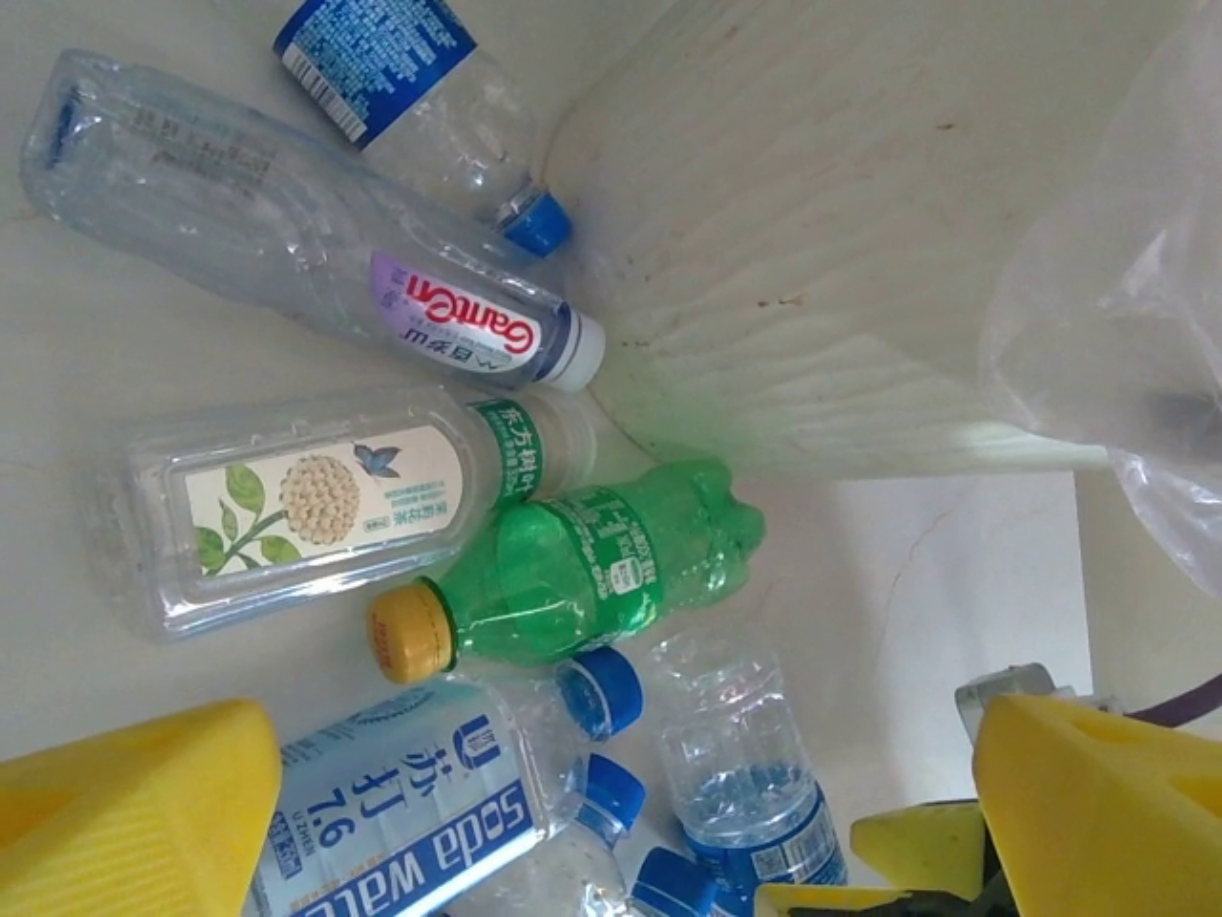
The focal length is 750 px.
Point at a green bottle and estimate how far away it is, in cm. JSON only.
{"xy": [566, 574], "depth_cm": 25.0}
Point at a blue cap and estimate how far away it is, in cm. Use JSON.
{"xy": [541, 228], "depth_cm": 28.9}
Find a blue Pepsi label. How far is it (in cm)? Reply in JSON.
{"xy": [367, 58], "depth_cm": 23.9}
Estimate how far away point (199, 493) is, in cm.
18.1
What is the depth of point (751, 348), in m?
0.253
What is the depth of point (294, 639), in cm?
24.7
